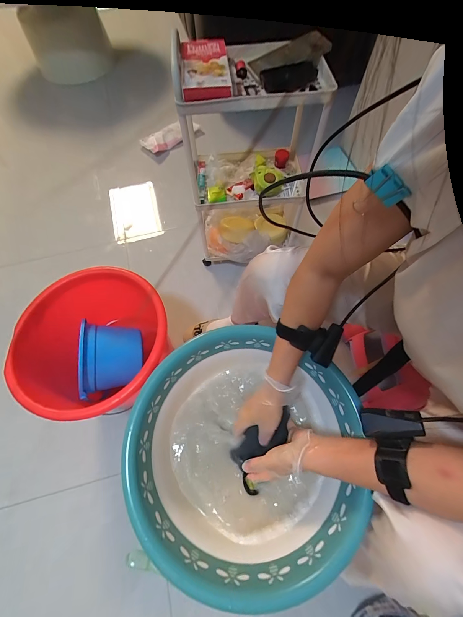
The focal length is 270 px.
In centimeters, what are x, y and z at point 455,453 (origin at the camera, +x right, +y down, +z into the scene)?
(25.4, 16.5, 30.6)

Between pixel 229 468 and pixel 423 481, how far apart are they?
31.1 cm

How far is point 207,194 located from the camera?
0.77 meters

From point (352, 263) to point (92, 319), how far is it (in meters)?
0.68

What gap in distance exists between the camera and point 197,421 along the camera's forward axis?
0.54 m

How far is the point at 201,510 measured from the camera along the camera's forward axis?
461 mm

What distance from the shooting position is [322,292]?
39.1 centimetres

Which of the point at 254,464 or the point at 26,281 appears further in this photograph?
the point at 26,281

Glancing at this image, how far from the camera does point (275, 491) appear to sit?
19.05 inches

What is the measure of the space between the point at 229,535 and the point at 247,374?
0.27 m

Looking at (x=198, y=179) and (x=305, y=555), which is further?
(x=198, y=179)

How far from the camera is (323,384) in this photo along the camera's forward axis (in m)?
0.48

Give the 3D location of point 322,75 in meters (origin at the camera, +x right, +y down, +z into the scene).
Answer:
(0.190, -0.486, 0.563)

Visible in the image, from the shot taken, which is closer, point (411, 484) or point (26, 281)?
point (411, 484)

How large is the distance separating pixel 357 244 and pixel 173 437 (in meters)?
0.46

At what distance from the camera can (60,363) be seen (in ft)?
2.20

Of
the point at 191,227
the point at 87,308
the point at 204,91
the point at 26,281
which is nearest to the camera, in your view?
the point at 204,91

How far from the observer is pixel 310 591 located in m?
0.34

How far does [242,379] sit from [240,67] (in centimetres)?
71.2

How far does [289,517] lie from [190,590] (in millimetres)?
186

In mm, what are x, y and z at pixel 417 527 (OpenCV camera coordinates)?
(215, 253, 312)

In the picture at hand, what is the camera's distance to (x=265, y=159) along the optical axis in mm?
843

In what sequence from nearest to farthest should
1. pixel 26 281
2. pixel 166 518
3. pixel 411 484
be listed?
pixel 411 484 < pixel 166 518 < pixel 26 281
